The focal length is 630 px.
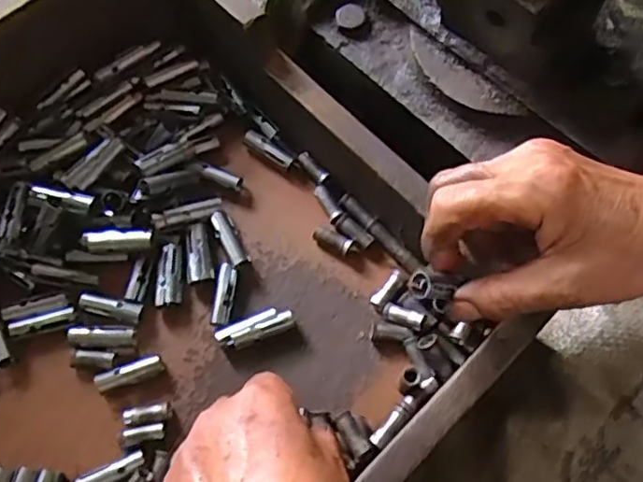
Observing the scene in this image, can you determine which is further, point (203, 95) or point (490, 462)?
point (203, 95)

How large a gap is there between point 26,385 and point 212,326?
109 mm

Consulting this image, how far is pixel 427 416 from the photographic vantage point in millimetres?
301

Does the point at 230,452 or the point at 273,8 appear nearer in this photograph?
the point at 230,452

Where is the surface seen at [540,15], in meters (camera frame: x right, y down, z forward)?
(0.113, -0.116, 0.320)

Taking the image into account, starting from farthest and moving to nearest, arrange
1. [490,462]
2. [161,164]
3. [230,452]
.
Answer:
[161,164], [490,462], [230,452]

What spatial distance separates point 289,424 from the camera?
26.6 centimetres

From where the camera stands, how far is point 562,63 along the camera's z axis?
0.344 m

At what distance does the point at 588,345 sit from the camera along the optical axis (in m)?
0.353

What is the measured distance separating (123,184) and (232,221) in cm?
6.9

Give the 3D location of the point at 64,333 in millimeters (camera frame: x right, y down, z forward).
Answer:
(-147, 53, 364)

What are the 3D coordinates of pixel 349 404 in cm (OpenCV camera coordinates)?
(1.6, 9.3, 35.7)

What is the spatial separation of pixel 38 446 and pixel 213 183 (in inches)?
7.14

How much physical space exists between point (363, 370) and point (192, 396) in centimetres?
9.8

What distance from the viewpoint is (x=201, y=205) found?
386 millimetres

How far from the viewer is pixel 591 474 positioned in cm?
33.9

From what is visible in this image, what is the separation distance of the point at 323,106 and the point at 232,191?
83mm

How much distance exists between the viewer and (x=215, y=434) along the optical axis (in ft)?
0.882

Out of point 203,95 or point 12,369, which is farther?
point 203,95

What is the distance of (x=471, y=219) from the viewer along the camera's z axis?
26.8 cm

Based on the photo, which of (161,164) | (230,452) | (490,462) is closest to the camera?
(230,452)

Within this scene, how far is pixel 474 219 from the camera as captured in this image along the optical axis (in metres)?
0.268

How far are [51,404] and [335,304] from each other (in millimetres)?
170
